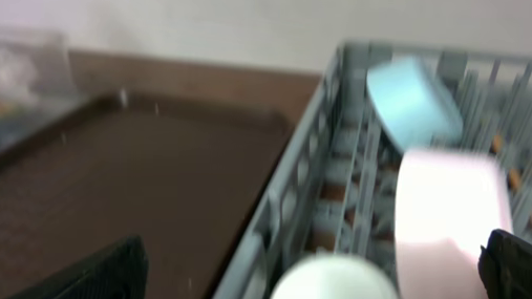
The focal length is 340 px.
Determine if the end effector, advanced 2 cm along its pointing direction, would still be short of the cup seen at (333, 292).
Yes
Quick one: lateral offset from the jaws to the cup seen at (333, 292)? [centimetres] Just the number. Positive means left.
-1.1
